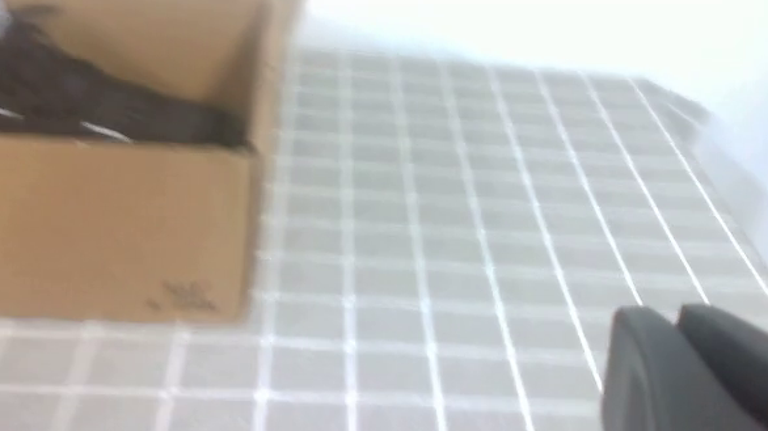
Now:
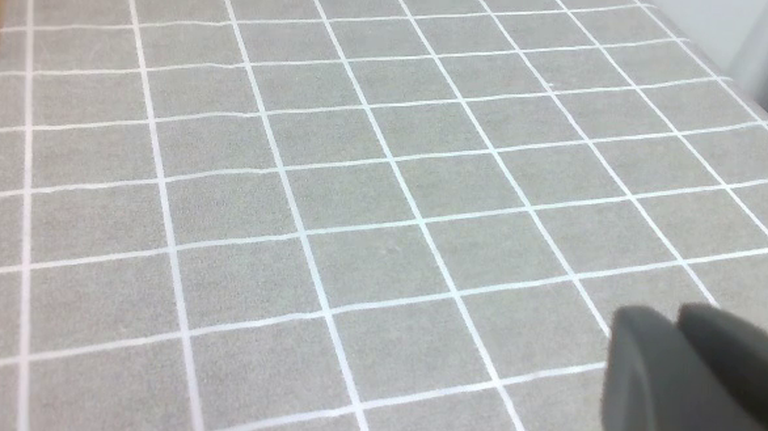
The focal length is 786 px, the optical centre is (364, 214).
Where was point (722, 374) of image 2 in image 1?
on the gripper
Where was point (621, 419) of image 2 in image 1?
on the gripper
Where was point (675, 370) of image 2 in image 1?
on the gripper
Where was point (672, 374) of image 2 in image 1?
on the gripper
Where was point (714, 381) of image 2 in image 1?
on the gripper
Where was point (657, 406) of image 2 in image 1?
on the gripper
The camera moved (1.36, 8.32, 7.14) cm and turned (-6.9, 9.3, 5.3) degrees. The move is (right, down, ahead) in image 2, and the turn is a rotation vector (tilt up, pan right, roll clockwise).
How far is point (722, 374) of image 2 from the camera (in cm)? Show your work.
Match in image 1: it moves with the camera, so can't triangulate
Estimated depth: about 9.6 cm
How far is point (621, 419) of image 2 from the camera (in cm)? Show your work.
Match in image 1: it moves with the camera, so can't triangulate
Estimated depth: about 11.1 cm
